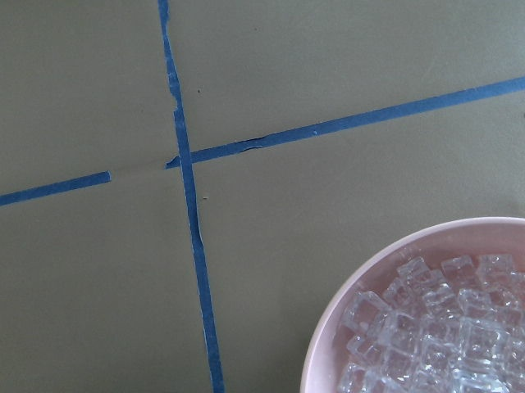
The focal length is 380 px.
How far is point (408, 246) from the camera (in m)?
0.207
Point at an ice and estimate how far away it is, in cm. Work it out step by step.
Position in the image: (365, 314)
Endpoints: (356, 332), (375, 294)
Apparent size = √((375 − 356)² + (332 − 294)²) = 42 px
True size ≈ 2.9 cm
Depth = focal length × true size ÷ apparent size = 380 × 2.9 ÷ 42 = 26.2 cm
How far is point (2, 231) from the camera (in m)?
0.354
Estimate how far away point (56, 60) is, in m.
0.366
